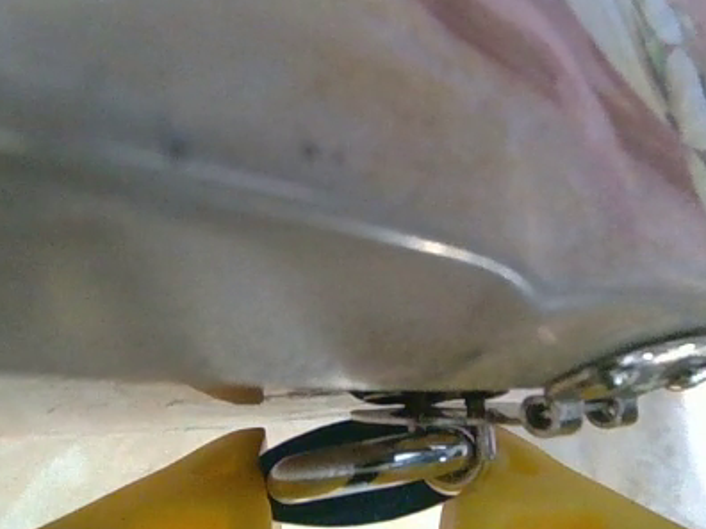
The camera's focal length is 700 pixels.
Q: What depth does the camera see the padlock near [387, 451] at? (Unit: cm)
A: Somewhere near 8.1 cm.
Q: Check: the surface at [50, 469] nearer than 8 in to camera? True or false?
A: true
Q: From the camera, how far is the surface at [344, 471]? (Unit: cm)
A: Roughly 8.0 cm.
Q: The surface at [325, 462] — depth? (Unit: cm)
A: The camera is 8.1 cm from the surface at [325, 462].
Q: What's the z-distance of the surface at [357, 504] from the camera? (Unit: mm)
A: Its depth is about 87 mm.
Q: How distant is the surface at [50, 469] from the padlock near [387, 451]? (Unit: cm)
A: Close to 8.0 cm.
